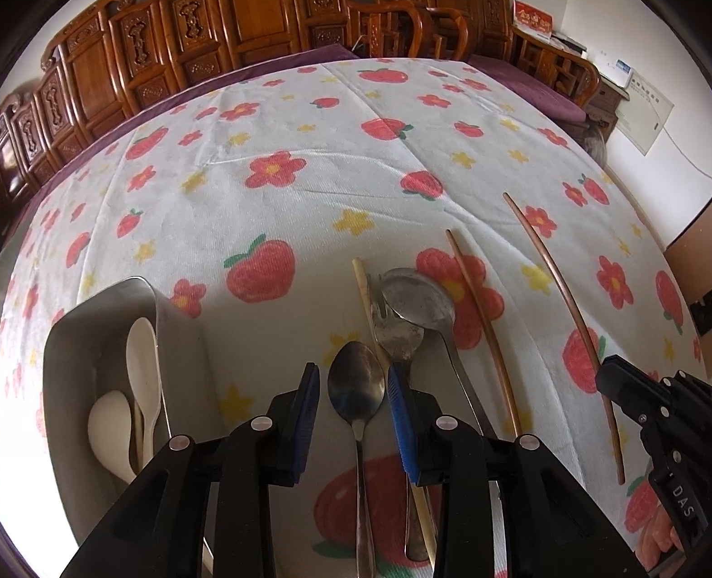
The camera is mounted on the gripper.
### Which is further into the scene, the small steel teaspoon seen at 357,388 or the tablecloth seen at 309,175?
tablecloth

### Estimate the camera's range to the rectangular steel tray seen at 178,329. [centimetres] Digits only.
12.1

### For this image, is the larger steel spoon seen at 419,299 less than 40 centimeters away from the camera? (Y/N)
Y

### Estimate the distance from the camera to the worn steel fork seen at 396,333. [centimetres] Digits only.
14.0

### What is the depth value of the spot at 391,352? [centimetres] Digits only.
13.7

### Along the viewing direction, how far away is the spot at 420,269? [centimetres] Digits only.
17.7

### distance the rectangular steel tray seen at 178,329 and the spot at 255,215
[centimetres] Digits only.
11.2

